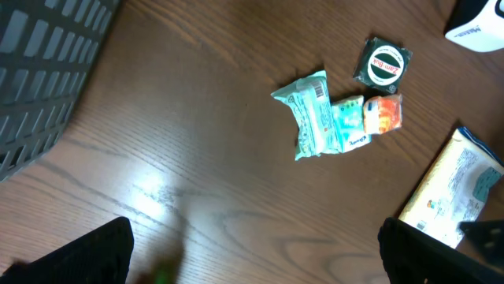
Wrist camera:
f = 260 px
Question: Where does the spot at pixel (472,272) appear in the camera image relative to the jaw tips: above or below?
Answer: below

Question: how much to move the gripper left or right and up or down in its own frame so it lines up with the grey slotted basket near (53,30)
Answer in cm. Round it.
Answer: left 16cm, up 6cm

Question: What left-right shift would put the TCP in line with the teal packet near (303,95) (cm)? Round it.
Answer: right 7cm

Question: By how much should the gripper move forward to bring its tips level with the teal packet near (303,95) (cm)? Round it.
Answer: 27cm

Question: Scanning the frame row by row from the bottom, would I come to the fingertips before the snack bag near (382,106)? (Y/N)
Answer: Y

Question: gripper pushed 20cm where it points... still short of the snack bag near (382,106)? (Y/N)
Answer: Y

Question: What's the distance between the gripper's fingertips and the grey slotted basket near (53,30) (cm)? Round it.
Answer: 23cm

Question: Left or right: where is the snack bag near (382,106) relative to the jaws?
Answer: right

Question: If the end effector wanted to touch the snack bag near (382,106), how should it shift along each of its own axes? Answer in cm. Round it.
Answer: right 18cm, down 4cm, forward 27cm

